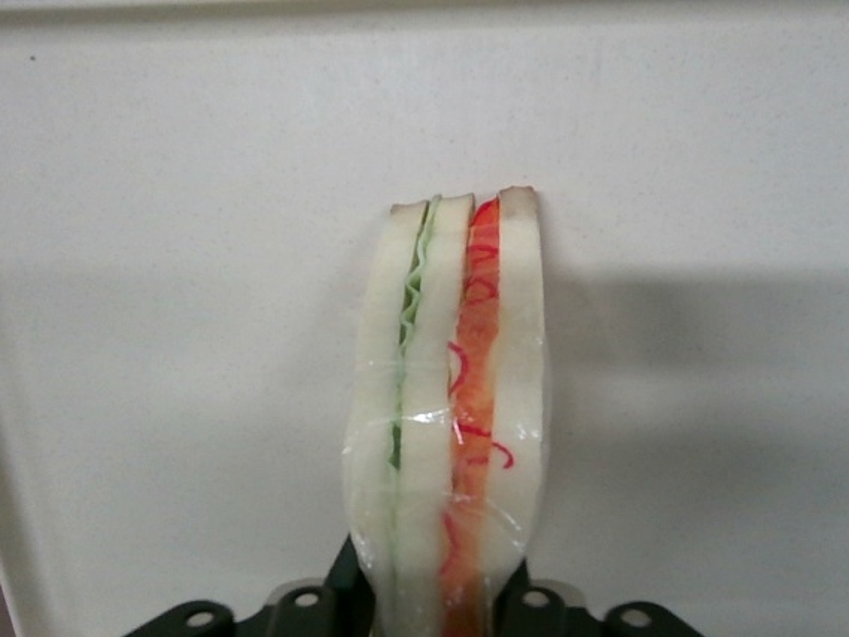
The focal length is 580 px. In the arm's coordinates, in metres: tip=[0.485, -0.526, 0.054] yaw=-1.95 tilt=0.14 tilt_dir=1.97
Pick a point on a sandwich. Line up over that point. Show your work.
Sandwich: at (450, 402)
Where the gripper would land: (439, 552)
Gap right in the image ≈ 0.007 m
Gap up in the image ≈ 0.050 m
Image right, in the arm's axes = (cos(yaw), sin(yaw)) = (cos(-1.95), sin(-1.95)) = (-0.370, -0.929)
Image up, in the arm's axes = (-sin(yaw), cos(yaw)) = (0.929, -0.370)
Move = gap right × image right + gap up × image up = 0.007 × (-0.370, -0.929) + 0.050 × (0.929, -0.370) = (0.044, -0.025) m
Target = tip + move = (0.485, -0.526) + (0.044, -0.025) = (0.529, -0.551) m
Distance to move = √(0.044² + (-0.025)²) = 0.051 m
Already lined up (within 0.02 m)? 0.051 ≥ 0.02, so no
